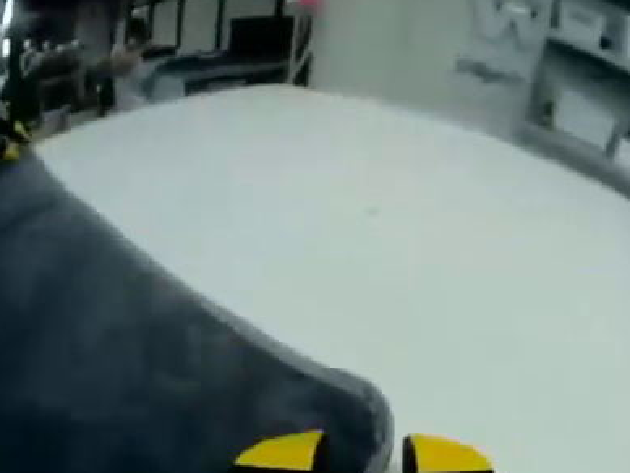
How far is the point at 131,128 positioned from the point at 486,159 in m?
0.640

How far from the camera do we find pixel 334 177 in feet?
1.232

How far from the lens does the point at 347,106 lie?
0.775m

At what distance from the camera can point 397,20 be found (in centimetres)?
236.5

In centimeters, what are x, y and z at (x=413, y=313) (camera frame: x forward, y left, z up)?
(20.0, -6.0, -4.7)

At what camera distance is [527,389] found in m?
0.149

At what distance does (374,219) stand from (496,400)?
0.187 meters

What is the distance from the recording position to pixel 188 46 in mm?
4189

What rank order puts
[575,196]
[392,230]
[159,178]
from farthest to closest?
[575,196] → [159,178] → [392,230]

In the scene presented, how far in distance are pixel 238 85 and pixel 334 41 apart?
961mm

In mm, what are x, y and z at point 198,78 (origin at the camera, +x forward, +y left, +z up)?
(2089, 812, 1094)

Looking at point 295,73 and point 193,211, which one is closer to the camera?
point 193,211

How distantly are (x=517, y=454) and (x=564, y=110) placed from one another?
2.240 metres

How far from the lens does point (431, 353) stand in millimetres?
173

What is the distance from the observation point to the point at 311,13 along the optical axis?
261.2cm

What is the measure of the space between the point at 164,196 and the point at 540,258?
364 millimetres

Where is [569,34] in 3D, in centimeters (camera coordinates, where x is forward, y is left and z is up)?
(133.7, -141.1, 126.1)

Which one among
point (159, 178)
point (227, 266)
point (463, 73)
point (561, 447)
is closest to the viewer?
point (561, 447)

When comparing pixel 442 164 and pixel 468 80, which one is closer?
pixel 442 164

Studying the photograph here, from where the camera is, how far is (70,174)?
37.9cm

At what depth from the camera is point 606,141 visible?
1520 mm

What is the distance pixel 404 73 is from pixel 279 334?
9.281 ft

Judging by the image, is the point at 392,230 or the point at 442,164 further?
the point at 442,164
